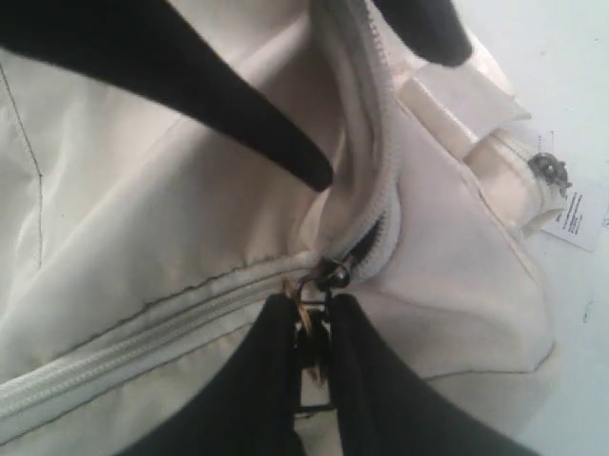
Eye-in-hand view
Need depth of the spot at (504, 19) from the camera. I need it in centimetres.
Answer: 38 centimetres.
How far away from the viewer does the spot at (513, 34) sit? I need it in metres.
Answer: 0.38 metres.
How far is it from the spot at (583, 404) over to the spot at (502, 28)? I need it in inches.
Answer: 11 inches.
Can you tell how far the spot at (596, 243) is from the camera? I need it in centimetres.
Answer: 34 centimetres.
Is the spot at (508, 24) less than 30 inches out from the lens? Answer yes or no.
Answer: Yes.
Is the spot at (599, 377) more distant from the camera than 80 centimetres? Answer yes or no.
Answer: No.
